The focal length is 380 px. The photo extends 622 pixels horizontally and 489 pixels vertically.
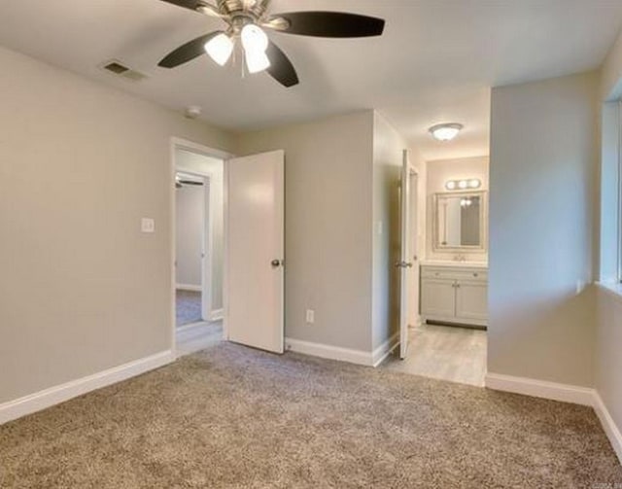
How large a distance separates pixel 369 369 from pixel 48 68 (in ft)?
10.7

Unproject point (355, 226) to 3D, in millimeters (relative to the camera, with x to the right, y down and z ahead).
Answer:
(401, -167, 3445)

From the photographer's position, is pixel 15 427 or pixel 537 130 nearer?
pixel 15 427

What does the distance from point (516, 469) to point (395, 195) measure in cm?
268

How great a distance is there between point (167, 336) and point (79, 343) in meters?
0.80

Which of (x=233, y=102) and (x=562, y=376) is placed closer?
(x=562, y=376)

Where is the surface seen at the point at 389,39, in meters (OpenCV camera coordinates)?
(0.45, -1.17, 2.16)

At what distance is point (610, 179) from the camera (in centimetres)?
246

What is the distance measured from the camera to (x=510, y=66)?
2.51m

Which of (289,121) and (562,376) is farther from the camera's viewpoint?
(289,121)

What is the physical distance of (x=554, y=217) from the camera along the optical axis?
8.84 ft

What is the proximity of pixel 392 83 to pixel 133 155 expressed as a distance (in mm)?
2108

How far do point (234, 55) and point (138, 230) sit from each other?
1602 millimetres

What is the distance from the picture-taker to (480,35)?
2.13 metres

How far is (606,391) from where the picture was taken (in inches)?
90.8

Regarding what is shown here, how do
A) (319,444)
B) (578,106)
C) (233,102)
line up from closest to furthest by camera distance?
(319,444) < (578,106) < (233,102)

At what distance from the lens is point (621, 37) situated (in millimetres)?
2070

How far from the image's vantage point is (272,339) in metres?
3.71

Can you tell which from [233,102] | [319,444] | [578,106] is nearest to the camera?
[319,444]

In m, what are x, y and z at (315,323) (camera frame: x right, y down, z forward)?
(0.04, 0.76, 3.68)

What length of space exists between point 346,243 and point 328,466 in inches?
77.1

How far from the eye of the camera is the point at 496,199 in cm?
286

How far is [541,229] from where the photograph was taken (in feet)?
8.98
